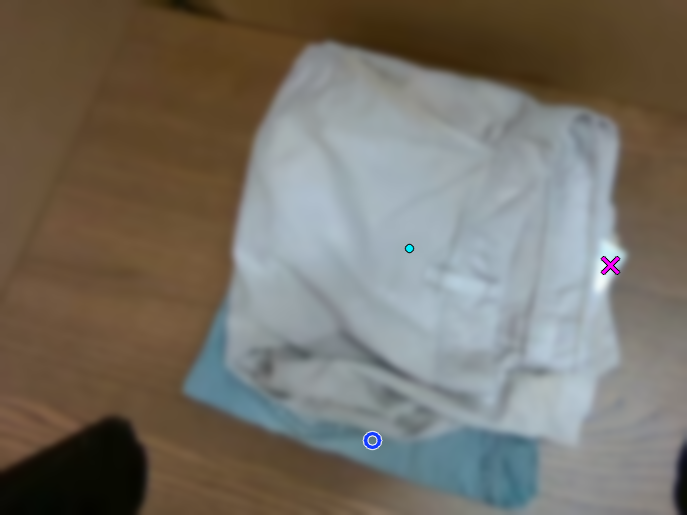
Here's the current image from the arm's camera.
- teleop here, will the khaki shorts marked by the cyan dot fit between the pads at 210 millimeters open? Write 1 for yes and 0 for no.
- 0
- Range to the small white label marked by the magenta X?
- Approximately 420 millimeters.
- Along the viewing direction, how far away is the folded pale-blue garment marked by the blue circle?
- Approximately 398 millimeters.
